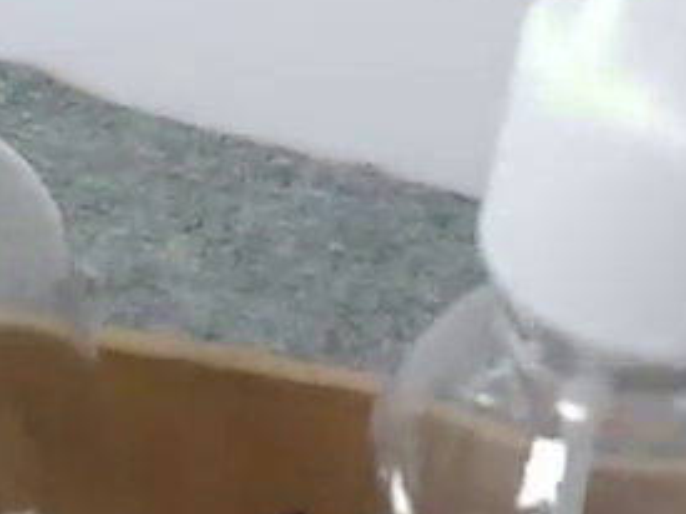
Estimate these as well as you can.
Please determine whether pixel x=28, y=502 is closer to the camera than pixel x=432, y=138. Yes.
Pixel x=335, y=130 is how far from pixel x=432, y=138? 3.0 cm.
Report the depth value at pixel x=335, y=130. 31.8 cm.
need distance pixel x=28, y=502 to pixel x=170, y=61 17.1 cm.
